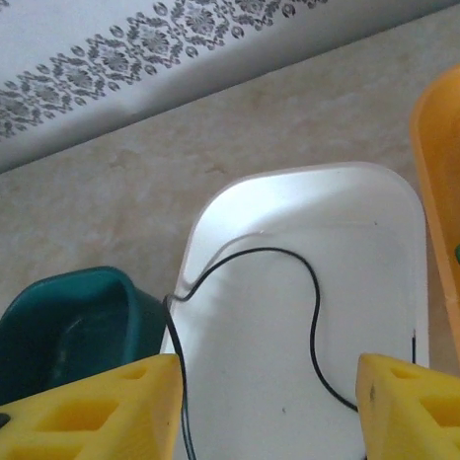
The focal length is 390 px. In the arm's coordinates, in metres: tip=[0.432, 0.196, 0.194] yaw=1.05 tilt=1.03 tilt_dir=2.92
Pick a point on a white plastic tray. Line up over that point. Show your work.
White plastic tray: at (385, 198)
Where the gripper would land: (401, 414)
Gap right in the picture ≈ 0.018 m, after correcting for the viewing angle (in raw pixels, the point is left of the landing spot)
Gap up in the picture ≈ 0.127 m
Picture right, in the arm's axes = (cos(yaw), sin(yaw)) = (cos(1.05), sin(1.05)) = (0.498, 0.867)
Picture up, in the arm's axes = (-sin(yaw), cos(yaw)) = (-0.867, 0.498)
Move = gap right × picture right + gap up × picture up = 0.018 × (0.498, 0.867) + 0.127 × (-0.867, 0.498) = (-0.101, 0.079) m
Target = tip + move = (0.432, 0.196) + (-0.101, 0.079) = (0.331, 0.275) m
Distance to move = √((-0.101)² + 0.079²) = 0.128 m
Lined up already (within 0.02 m)? 0.128 ≥ 0.02, so no
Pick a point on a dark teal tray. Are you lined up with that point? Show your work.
Dark teal tray: at (69, 312)
Where the gripper would land: (401, 414)
Gap right in the picture ≈ -0.291 m
Gap up in the picture ≈ 0.098 m
Picture right, in the arm's axes = (cos(yaw), sin(yaw)) = (cos(1.05), sin(1.05)) = (0.498, 0.867)
Picture up, in the arm's axes = (-sin(yaw), cos(yaw)) = (-0.867, 0.498)
Move = gap right × picture right + gap up × picture up = -0.291 × (0.498, 0.867) + 0.098 × (-0.867, 0.498) = (-0.230, -0.203) m
Target = tip + move = (0.432, 0.196) + (-0.230, -0.203) = (0.202, -0.007) m
Distance to move = √((-0.230)² + (-0.203)²) = 0.307 m
Lined up (within 0.02 m)? 0.307 ≥ 0.02, so no
